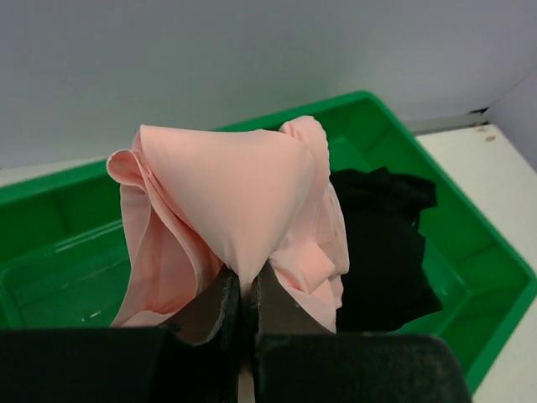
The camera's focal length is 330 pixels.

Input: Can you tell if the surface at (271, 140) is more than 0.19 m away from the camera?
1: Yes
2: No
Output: 2: No
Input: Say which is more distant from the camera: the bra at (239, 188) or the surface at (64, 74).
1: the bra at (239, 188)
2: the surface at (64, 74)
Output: 2: the surface at (64, 74)
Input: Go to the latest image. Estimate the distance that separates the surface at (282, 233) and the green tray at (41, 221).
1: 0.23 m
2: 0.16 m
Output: 2: 0.16 m
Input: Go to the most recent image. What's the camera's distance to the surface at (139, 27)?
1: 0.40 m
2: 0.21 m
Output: 2: 0.21 m
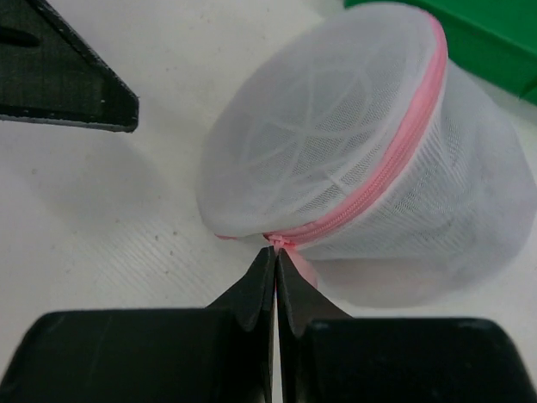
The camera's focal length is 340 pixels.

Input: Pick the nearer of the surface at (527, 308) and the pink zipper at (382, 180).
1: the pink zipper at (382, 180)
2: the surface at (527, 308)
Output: 1: the pink zipper at (382, 180)
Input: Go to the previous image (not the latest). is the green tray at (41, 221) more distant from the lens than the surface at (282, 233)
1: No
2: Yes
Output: 2: Yes
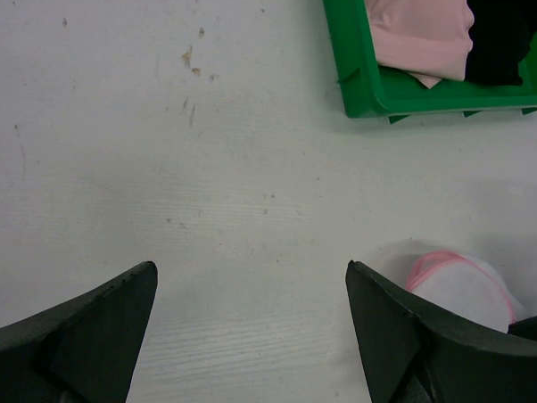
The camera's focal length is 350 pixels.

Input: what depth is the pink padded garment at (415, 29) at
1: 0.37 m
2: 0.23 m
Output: 1: 0.37 m
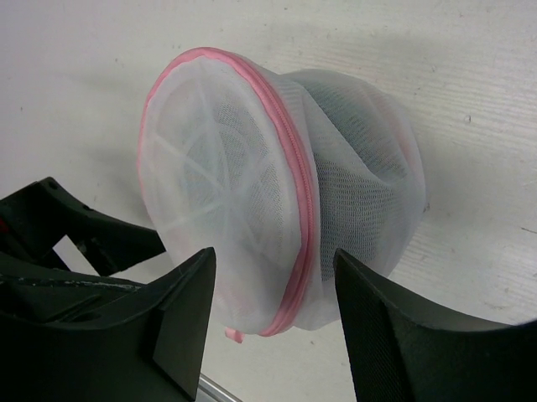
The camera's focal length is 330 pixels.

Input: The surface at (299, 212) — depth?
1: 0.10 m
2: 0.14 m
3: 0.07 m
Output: 2: 0.14 m
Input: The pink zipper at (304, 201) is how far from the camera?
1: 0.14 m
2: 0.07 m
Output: 1: 0.14 m
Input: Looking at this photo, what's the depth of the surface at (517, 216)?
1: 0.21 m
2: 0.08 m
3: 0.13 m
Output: 1: 0.21 m
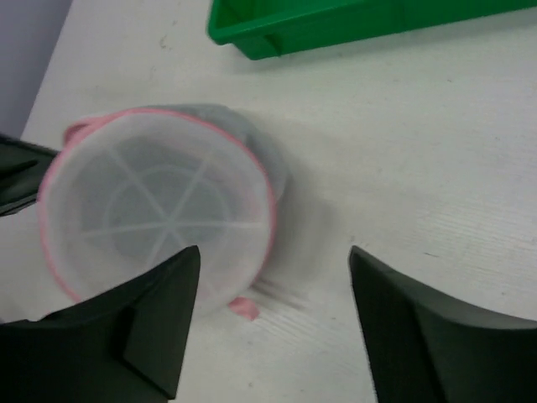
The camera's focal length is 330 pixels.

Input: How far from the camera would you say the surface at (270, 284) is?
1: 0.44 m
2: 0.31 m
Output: 2: 0.31 m
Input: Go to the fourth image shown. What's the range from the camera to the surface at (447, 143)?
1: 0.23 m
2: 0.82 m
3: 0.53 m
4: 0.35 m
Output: 1: 0.23 m
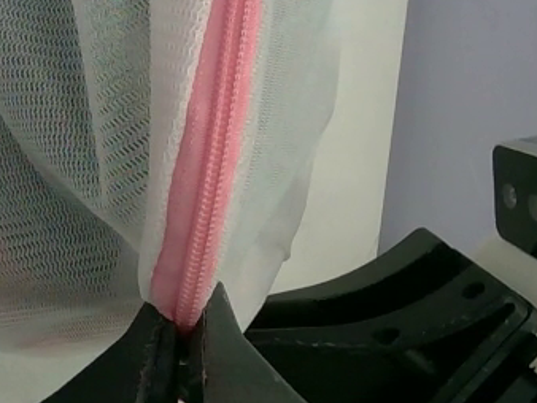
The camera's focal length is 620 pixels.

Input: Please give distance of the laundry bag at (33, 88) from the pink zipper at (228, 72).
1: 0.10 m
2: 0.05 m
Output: 2: 0.05 m
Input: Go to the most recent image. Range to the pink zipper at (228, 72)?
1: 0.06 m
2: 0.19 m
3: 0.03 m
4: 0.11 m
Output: 4: 0.11 m
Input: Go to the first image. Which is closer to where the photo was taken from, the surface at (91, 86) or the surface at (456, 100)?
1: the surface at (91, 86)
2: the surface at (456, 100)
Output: 1: the surface at (91, 86)
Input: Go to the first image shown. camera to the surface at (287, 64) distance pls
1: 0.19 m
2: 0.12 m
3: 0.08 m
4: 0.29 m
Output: 4: 0.29 m
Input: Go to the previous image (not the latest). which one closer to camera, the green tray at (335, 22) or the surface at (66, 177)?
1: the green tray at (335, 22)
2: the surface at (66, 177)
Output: 2: the surface at (66, 177)
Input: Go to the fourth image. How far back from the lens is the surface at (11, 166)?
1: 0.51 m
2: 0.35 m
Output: 1: 0.51 m
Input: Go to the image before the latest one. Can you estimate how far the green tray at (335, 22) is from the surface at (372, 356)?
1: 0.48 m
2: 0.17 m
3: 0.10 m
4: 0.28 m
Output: 4: 0.28 m
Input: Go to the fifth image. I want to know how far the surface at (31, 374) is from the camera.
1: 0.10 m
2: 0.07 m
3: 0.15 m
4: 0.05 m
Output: 4: 0.05 m
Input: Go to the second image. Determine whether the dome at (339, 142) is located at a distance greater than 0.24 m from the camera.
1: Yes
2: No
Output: 2: No
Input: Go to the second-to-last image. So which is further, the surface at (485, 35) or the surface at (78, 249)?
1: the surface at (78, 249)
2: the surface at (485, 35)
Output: 2: the surface at (485, 35)
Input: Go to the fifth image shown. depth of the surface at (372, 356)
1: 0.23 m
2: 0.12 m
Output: 2: 0.12 m
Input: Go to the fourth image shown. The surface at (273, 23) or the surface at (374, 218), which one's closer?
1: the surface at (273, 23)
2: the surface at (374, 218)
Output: 2: the surface at (374, 218)
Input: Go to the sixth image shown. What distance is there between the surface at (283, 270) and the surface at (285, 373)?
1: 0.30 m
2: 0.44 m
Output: 1: 0.30 m
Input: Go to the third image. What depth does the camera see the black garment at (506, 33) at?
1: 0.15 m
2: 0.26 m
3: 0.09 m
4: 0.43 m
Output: 4: 0.43 m
